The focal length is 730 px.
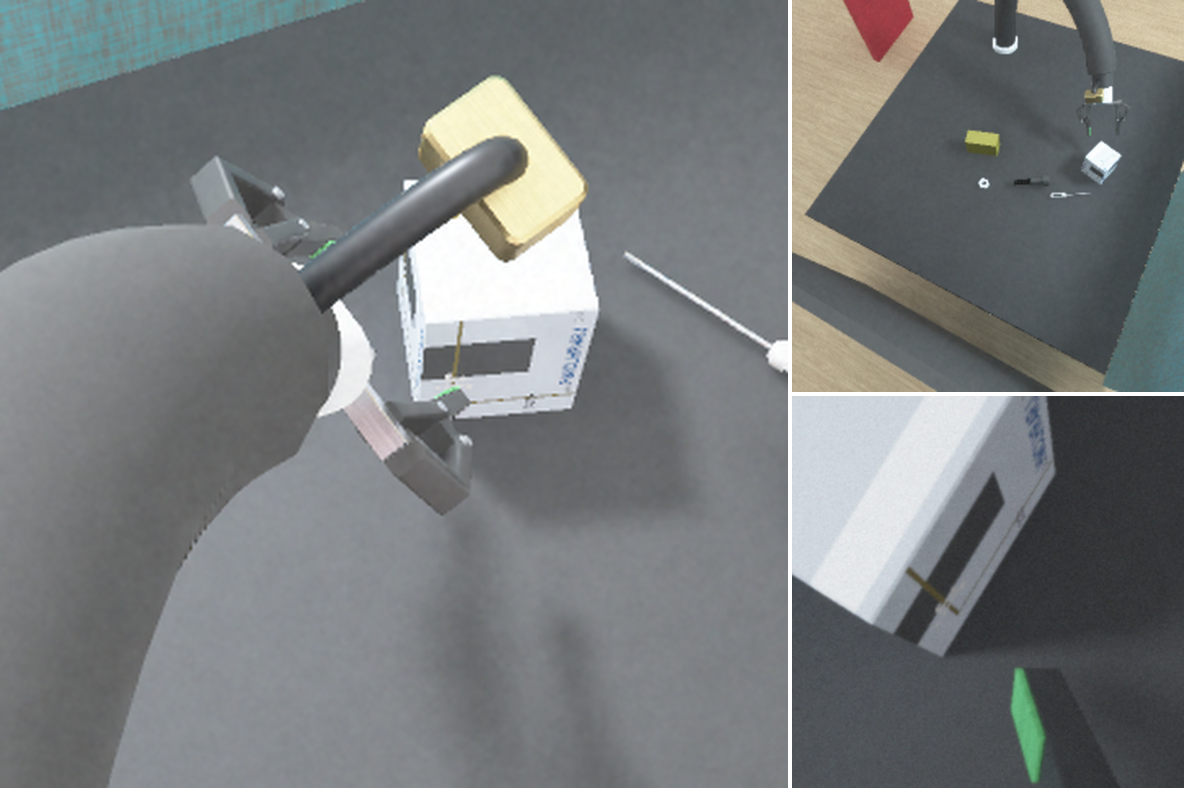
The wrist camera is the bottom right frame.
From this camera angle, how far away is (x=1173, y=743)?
0.228m

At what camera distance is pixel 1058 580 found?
0.787 ft

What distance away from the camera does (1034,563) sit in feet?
0.793

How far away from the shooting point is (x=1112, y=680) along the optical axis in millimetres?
233
